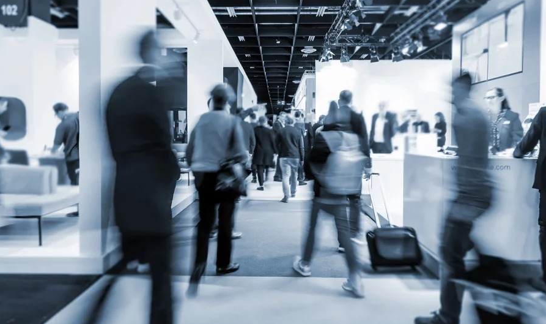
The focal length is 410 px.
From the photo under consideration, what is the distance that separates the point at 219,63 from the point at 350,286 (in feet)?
22.3

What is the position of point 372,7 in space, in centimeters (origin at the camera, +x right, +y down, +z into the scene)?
(225, -348, 926)

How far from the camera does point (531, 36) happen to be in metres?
6.80

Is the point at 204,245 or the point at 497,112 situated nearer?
the point at 204,245

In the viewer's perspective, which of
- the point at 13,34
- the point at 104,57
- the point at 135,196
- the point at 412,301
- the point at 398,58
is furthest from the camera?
the point at 398,58

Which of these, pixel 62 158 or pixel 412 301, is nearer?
pixel 412 301

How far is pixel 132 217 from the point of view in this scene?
173 centimetres

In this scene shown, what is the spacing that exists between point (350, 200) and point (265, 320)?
44.9 inches

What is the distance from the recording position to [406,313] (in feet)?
8.75

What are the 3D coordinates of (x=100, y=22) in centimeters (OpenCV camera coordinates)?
(-141, -114, 337)

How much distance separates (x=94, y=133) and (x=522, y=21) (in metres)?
7.74

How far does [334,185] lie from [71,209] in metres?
4.89

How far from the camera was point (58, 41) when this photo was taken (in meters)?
9.44

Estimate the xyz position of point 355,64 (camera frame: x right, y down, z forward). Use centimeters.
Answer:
(232, -275, 1152)

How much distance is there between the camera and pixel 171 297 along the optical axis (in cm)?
185

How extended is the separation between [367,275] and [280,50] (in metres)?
12.3

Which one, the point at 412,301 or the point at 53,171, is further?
the point at 53,171

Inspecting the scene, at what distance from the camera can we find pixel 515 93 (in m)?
7.40

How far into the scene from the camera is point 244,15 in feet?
33.6

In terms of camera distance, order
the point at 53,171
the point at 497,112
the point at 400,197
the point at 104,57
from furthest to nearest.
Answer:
the point at 400,197 → the point at 53,171 → the point at 497,112 → the point at 104,57

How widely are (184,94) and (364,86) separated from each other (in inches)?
197

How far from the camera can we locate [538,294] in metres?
2.95

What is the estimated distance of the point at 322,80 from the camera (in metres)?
11.5
